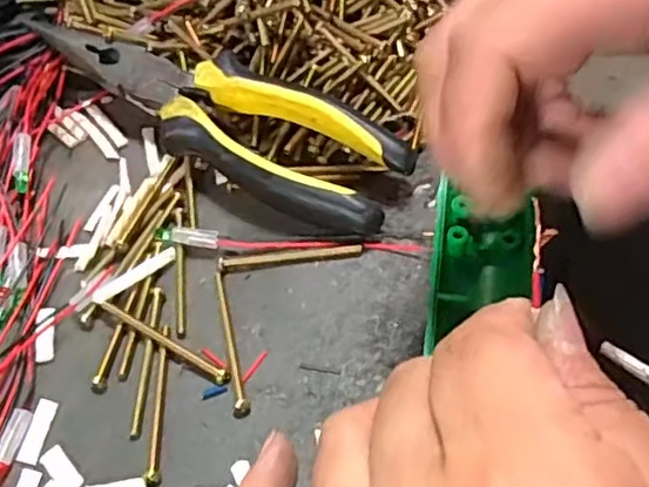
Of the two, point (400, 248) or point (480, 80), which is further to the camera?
point (400, 248)

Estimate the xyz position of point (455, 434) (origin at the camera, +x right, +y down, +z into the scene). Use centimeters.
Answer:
(2.4, 3.5, 13.0)

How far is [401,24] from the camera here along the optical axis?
313 millimetres

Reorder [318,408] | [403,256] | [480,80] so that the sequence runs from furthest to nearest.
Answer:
[403,256]
[318,408]
[480,80]

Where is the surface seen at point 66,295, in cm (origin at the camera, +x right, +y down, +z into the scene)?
(-10.3, 2.1, 27.5)

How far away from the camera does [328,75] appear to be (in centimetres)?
30.5

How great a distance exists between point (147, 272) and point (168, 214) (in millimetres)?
29

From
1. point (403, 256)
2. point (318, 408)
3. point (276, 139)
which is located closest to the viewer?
point (318, 408)

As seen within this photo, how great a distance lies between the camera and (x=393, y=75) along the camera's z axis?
12.36 inches

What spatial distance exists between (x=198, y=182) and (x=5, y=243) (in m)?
0.081

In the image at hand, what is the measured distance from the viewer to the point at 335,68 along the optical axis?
1.001ft

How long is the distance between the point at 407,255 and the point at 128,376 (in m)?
0.113

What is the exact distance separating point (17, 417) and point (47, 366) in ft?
0.069

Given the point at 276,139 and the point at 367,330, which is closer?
the point at 367,330

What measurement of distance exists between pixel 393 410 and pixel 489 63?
0.082 m

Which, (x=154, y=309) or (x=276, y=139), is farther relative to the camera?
(x=276, y=139)

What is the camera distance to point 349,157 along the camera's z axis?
29.1 cm

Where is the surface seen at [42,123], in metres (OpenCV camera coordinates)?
(-0.130, -0.055, 0.318)

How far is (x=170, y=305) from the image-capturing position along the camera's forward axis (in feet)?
0.885

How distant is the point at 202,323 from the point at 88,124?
117 mm

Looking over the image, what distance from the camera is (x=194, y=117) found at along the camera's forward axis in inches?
11.14

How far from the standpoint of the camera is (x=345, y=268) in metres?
0.268

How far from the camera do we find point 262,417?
242mm
